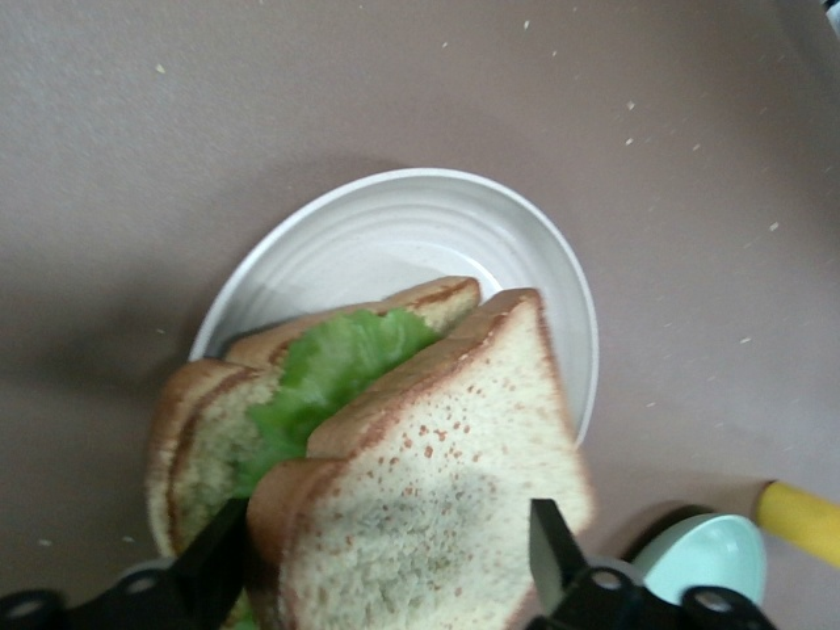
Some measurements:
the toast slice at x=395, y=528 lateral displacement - 2 millimetres to the right
